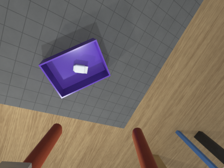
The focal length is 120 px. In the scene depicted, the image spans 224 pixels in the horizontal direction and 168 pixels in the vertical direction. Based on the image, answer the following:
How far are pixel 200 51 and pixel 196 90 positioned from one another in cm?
54.4

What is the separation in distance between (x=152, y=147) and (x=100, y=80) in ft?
6.69

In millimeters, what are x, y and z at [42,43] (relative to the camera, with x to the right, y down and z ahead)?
(-180, -105, 309)

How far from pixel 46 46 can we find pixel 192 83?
5.956 ft

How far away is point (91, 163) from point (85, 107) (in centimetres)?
168.5

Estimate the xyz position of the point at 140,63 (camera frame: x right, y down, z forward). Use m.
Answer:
(0.094, -0.070, 0.419)

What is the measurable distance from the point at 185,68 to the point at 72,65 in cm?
152.5

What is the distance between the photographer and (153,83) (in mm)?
1462

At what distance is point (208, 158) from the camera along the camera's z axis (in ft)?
5.29

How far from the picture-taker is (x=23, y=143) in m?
1.28

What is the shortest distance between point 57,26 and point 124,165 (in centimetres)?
226.0

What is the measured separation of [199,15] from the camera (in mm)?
1270

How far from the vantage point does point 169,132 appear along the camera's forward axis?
6.466 feet

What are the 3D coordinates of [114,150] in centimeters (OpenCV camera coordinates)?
(2.4, 94.8, 176.2)

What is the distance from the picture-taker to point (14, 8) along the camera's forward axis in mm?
266

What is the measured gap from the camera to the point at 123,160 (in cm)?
193.4

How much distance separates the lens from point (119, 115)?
491 mm

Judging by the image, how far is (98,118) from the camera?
464 millimetres

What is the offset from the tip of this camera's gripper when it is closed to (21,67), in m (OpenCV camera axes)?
(-0.223, -0.099, 0.173)
